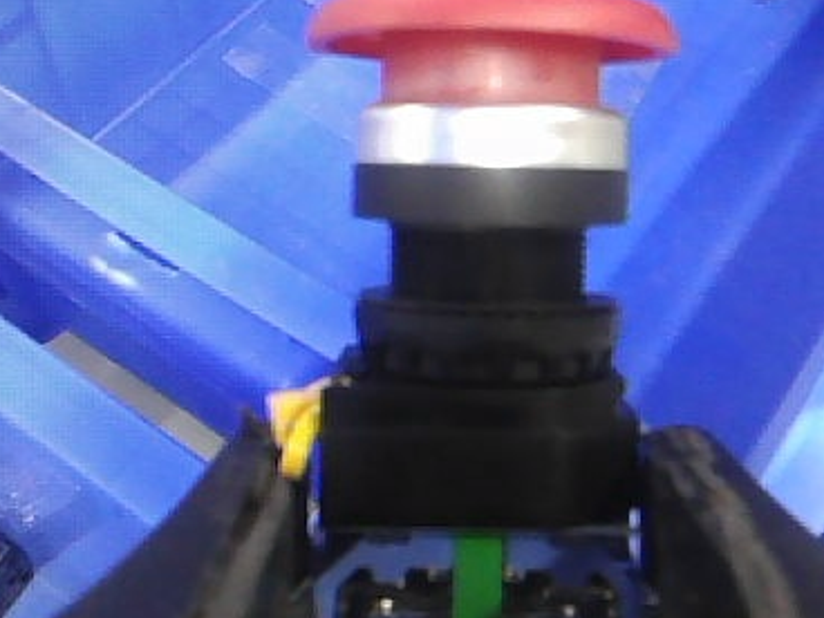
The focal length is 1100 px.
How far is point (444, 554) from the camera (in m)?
0.109
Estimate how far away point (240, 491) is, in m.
0.094
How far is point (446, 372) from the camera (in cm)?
11.0
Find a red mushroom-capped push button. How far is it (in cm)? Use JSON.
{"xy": [462, 41], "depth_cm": 10.8}
